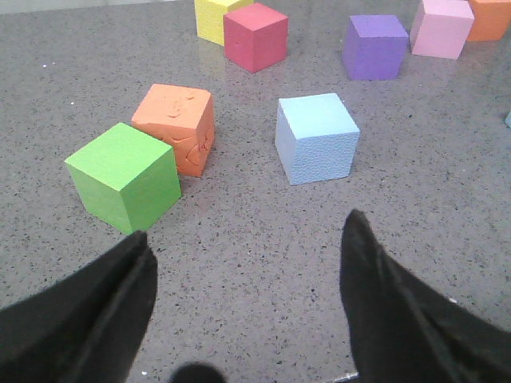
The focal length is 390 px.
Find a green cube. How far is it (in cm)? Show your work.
Pixel: (123, 171)
Endpoints: (100, 135), (157, 219)
Apparent size = sqrt((157 - 100)^2 + (219 - 135)^2) = 102 px
Physical size ≈ 8.5 cm
Depth = focal length * physical size / apparent size = 390 * 8.5 / 102 = 32.5 cm
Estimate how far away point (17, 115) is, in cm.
44.9
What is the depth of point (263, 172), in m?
0.391
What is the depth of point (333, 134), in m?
0.343
